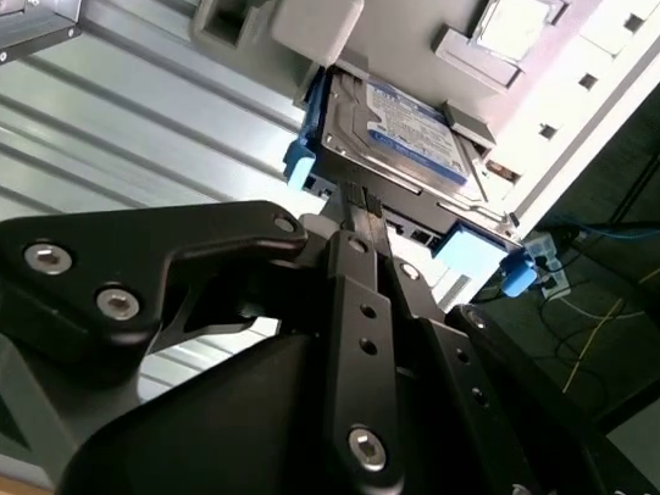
the disk at <406, 134> further from lens than the pale grey holder at <320, 7>
True or false?

True

In this picture, how far from the camera is point <633, 89>?

~32.0 centimeters

How far away from the viewer does point <566, 298> sit?

~140.7 centimeters

Estimate the real-world distance between point <93, 290> and the disk at <406, 134>.

~20.2 centimeters

How far is point <271, 181> away from the pale grey holder at <320, 7>?

~20.8 centimeters

So how far away from us is point <55, 221> in this picture?

~7.9 centimeters

Find the depth of point <148, 205>.

~40.2 centimeters

